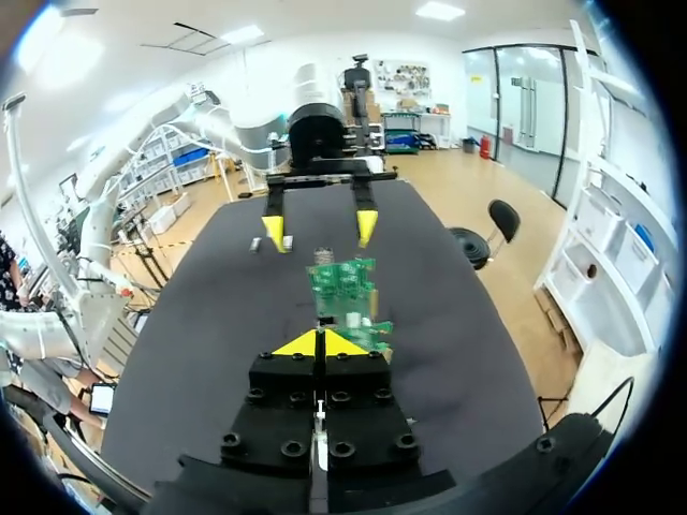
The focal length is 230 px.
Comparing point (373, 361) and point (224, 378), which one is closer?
point (373, 361)

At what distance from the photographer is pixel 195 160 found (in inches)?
137.58

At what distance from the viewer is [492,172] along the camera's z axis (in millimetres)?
2624

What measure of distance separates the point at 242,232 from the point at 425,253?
46.0 centimetres

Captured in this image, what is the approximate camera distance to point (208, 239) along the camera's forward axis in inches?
22.71

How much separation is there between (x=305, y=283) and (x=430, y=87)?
14.442 feet

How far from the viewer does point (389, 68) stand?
111.18 inches

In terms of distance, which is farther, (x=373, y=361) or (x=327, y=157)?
(x=327, y=157)

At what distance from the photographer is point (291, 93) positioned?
0.996 feet

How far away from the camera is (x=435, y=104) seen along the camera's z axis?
3.212 metres

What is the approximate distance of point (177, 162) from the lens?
3.534 meters

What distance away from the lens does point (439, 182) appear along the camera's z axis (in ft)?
7.896

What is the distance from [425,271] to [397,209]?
0.238 meters

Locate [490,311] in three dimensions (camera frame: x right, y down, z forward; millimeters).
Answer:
(264, 101, 293)

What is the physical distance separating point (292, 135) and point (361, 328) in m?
0.210

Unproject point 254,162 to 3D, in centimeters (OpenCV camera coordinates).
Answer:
(-15.6, -18.5, 43.6)

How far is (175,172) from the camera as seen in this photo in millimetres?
3655

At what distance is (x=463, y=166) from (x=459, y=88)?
1898 millimetres

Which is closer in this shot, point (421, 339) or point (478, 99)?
point (421, 339)

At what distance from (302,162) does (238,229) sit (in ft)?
1.316

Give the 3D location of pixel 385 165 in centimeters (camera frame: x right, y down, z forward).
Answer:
(81.4, -120.5, 301.0)

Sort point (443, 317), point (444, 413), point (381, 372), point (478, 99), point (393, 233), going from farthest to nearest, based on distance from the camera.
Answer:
point (478, 99), point (393, 233), point (443, 317), point (444, 413), point (381, 372)

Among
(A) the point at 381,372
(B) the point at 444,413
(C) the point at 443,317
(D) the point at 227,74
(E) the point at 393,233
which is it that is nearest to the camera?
(A) the point at 381,372
